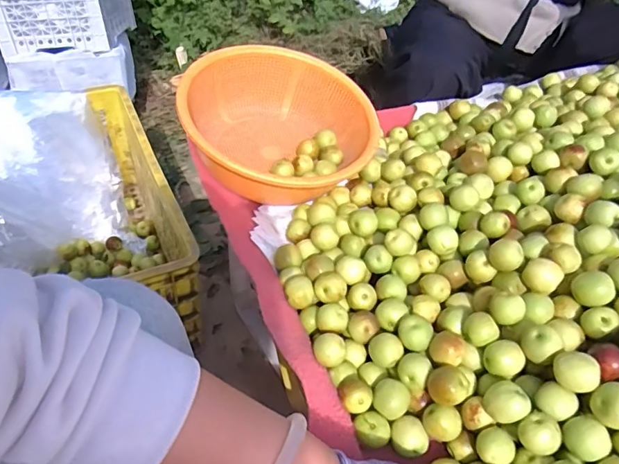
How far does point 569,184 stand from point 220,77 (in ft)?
1.57

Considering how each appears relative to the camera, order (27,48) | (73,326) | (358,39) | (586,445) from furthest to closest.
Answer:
(358,39) > (27,48) > (586,445) > (73,326)

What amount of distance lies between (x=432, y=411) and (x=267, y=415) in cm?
17.8

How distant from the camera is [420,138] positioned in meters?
0.78

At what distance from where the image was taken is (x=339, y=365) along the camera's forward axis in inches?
18.89

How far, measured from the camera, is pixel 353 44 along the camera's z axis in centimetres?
161.8

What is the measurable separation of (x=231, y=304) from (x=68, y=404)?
0.75 m

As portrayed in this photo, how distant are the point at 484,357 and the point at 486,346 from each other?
0.034 ft

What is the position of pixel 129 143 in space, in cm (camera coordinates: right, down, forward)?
(-41.8, -20.7, 111.6)

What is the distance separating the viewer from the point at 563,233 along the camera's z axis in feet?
1.73

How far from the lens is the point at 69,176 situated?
97.9cm

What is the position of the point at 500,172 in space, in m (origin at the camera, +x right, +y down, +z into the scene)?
(0.250, -0.078, 0.653)

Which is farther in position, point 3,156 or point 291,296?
point 3,156

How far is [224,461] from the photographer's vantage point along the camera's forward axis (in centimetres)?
31.2

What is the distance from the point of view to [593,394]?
407 millimetres

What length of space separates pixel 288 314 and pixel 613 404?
288 millimetres

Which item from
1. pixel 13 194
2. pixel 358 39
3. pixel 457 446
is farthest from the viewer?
pixel 358 39

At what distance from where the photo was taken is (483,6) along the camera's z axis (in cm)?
102.5

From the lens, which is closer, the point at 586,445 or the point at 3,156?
the point at 586,445

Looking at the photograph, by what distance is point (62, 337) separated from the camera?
26.8 centimetres

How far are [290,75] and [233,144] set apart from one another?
0.455ft

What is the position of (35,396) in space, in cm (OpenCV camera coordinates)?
(-14.7, 8.8, 25.5)

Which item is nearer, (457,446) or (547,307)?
(457,446)
